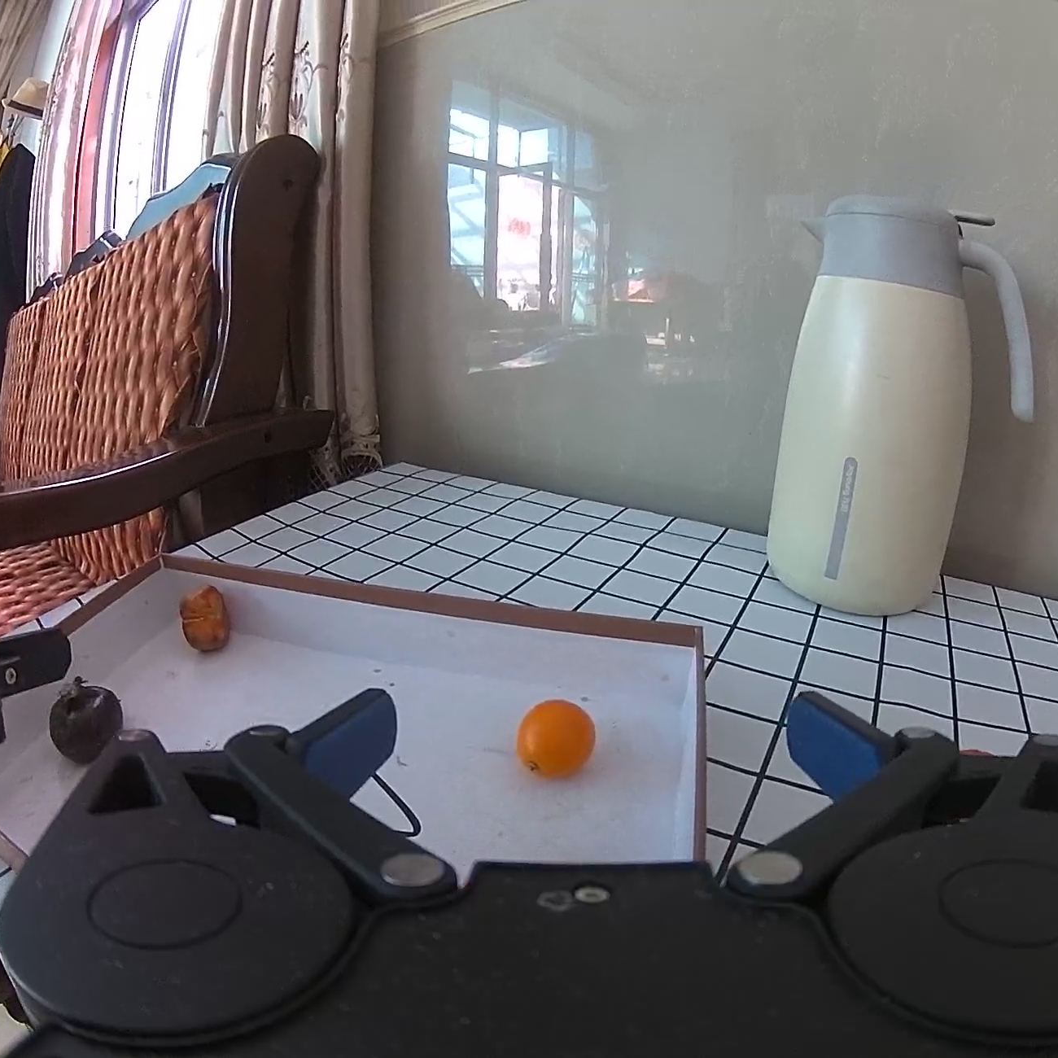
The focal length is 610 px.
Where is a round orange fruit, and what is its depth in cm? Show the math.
Location: (556, 738)
Edges: (516, 735), (595, 744)
Size in the image = √((595 - 516)² + (744 - 735)²) = 80 px
Physical size ≈ 3.2 cm
Depth = focal length × physical size / size in the image = 610 × 3.2 / 80 = 24.4 cm
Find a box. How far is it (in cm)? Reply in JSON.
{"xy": [693, 734], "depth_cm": 21.4}
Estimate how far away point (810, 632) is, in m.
0.360
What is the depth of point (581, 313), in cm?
54.8
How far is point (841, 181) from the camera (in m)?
0.400
